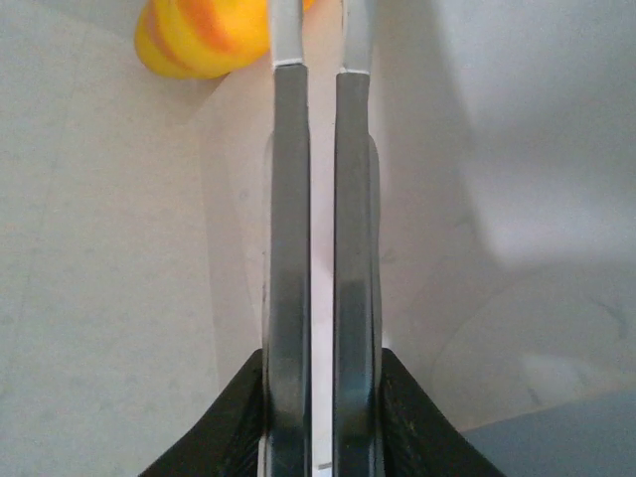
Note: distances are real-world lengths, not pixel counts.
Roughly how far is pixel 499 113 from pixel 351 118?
0.060m

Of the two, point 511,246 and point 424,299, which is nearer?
point 511,246

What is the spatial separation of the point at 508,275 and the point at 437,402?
0.062m

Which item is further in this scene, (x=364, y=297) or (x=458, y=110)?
(x=458, y=110)

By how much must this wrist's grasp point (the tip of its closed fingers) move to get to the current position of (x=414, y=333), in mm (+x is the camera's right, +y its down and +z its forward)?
(37, 6, 60)

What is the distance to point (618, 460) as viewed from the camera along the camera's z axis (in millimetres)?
114

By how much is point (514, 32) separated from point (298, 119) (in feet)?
0.247

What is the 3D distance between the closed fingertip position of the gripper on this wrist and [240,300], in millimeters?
149

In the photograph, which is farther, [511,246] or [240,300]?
[240,300]

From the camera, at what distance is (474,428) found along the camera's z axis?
14.5cm

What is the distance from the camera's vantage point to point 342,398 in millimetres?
75

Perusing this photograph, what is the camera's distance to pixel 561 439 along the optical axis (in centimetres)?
12.4

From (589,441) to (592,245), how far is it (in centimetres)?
6.1

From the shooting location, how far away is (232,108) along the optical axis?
0.691 ft

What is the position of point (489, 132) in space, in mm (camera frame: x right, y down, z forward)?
(54, -33, 123)

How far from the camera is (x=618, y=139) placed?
0.101 m

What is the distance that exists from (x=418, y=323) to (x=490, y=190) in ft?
0.193

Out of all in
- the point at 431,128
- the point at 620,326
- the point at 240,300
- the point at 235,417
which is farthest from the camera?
the point at 240,300

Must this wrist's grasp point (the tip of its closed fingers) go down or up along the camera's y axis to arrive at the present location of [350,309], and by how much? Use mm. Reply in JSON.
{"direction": "up", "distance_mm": 18}

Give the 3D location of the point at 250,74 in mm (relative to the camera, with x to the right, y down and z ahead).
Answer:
(-33, -81, 193)

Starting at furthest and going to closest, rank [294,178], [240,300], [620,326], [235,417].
[240,300] → [620,326] → [294,178] → [235,417]

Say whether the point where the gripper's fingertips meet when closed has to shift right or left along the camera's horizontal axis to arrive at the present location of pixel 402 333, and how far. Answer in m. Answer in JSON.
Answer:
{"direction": "right", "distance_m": 0.033}

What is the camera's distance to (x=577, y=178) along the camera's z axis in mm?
109

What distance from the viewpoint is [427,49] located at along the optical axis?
13.1 cm

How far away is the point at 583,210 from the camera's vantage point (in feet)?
0.358

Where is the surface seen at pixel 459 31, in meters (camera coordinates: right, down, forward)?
(0.045, -0.065, 0.123)

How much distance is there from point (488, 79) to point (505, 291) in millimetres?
68
